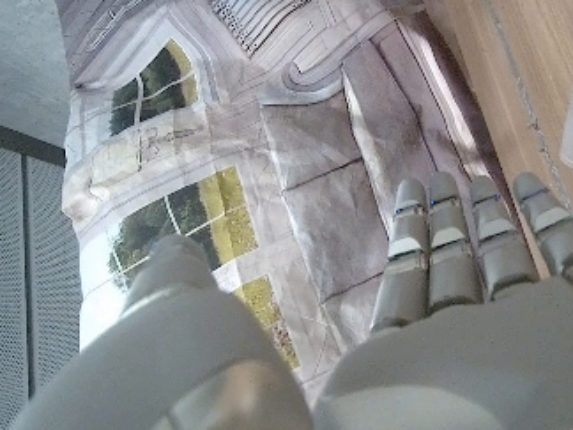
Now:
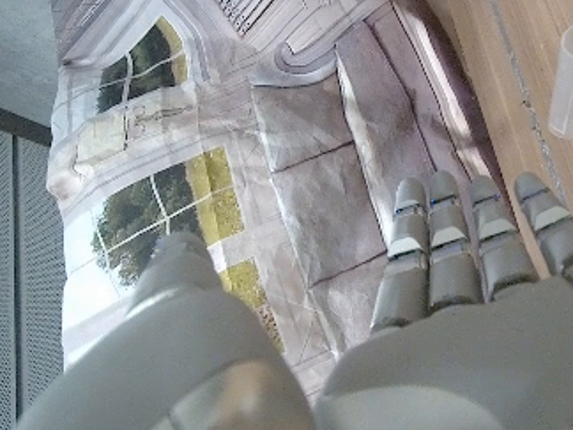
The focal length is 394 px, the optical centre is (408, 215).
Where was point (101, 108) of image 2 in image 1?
[114, 131]
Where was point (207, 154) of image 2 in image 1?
[220, 174]
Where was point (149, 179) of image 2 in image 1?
[163, 200]
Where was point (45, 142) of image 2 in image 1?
[54, 161]
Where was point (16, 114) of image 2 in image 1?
[26, 134]
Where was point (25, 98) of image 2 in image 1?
[35, 118]
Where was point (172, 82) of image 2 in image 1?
[182, 103]
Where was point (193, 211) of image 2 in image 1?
[207, 230]
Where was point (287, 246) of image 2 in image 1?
[300, 262]
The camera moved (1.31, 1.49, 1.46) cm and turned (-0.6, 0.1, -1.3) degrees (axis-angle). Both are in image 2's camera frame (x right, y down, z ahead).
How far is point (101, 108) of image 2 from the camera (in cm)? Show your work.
Match in image 1: (114, 131)
Lens distortion: small, but non-square pixels can throw off triangulation
Depth by eye ≈ 75.0 cm
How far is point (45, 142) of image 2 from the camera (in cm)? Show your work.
Match in image 1: (54, 161)
Lens distortion: small
With the camera's turn undone = (54, 161) rotated by (0.6, -0.1, 1.3) degrees = (54, 149)
Shift in x = 54 - 45 = 9 px, too small to triangulate
Depth by eye ≈ 143.7 cm
